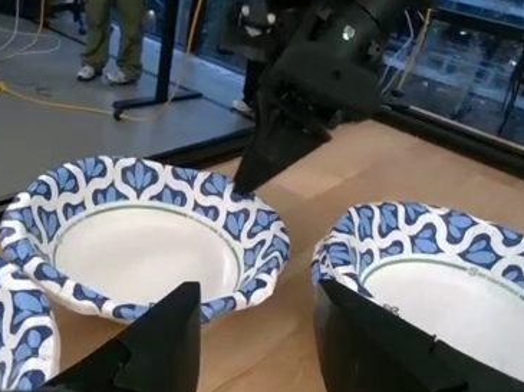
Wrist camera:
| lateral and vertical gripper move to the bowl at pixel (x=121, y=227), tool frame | left 8.2 centimeters, down 6.7 centimeters |
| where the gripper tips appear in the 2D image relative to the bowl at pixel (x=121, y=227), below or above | below |
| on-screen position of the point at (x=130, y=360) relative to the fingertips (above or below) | below |
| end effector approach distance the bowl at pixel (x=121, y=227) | 23.6 centimeters |
